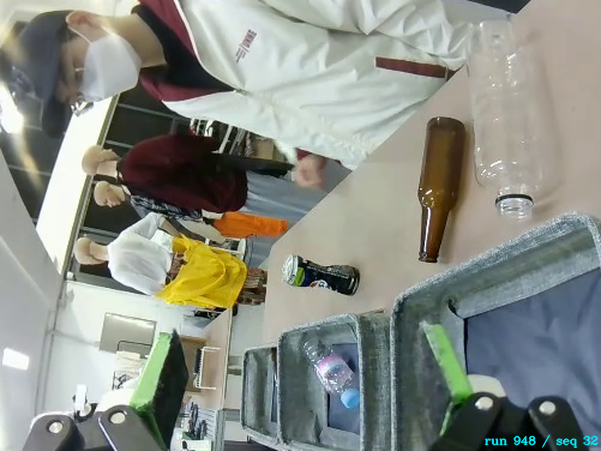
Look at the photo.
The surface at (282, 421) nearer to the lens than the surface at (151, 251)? yes
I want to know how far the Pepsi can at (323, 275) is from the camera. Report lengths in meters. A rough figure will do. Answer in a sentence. Its depth is about 0.8 m.
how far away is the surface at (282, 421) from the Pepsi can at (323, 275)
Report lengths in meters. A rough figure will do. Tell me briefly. Estimated: 0.3 m.
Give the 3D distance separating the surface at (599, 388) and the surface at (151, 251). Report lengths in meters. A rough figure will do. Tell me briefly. Around 2.5 m, point to point.
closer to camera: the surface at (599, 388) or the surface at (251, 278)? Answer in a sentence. The closer one is the surface at (599, 388).
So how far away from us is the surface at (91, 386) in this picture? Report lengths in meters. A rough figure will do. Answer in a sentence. Its depth is about 4.9 m.
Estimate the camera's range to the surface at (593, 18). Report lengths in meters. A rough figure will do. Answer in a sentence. I'd say 0.4 m.
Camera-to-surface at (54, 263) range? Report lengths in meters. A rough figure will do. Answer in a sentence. Its depth is about 5.0 m.
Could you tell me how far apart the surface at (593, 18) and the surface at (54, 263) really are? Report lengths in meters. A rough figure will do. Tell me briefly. Around 5.8 m, point to point.
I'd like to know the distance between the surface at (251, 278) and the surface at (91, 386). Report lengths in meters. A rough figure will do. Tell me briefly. Around 3.5 m.
